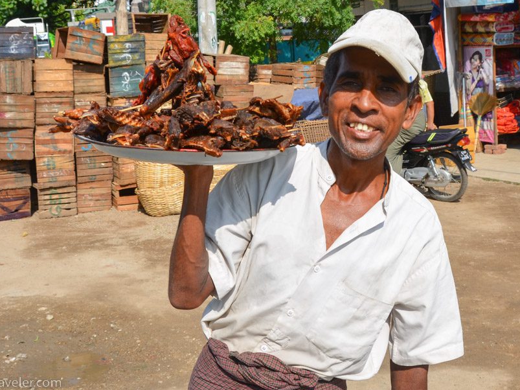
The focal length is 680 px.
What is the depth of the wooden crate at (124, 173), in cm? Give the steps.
Edges: (124, 158), (124, 186)
Physical size ~ 34.7 cm
Size in the image = 186 - 158 = 28 px
Depth = focal length * physical size / size in the image = 680 * 34.7 / 28 = 842.7 cm
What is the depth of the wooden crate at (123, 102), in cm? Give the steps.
Edges: (106, 99), (136, 100)
Physical size ~ 35.2 cm
Size in the image = sqrt((136 - 106)**2 + (100 - 99)**2) = 30 px
Depth = focal length * physical size / size in the image = 680 * 35.2 / 30 = 797.9 cm
